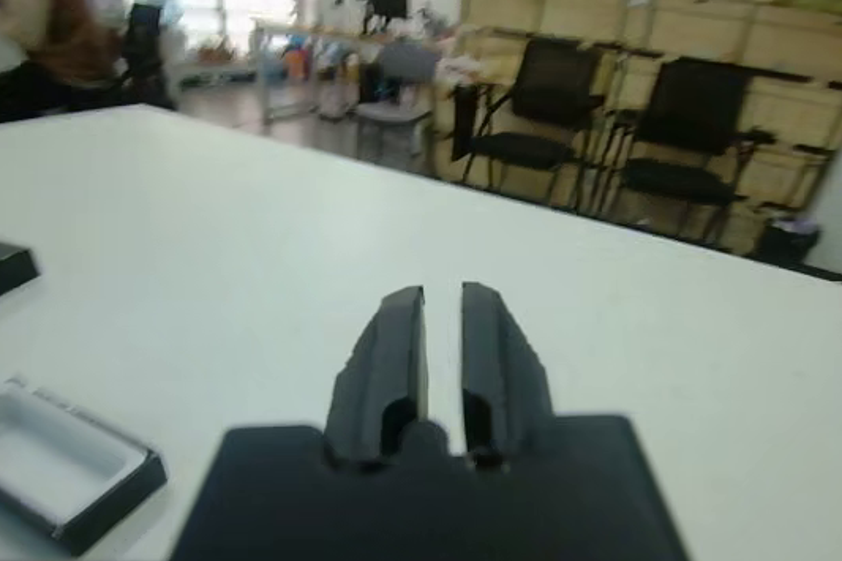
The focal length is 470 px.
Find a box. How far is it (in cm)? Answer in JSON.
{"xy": [38, 462], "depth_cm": 22.7}
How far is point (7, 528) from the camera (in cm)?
20.0
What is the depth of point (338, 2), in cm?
427.2
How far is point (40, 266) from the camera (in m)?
0.381
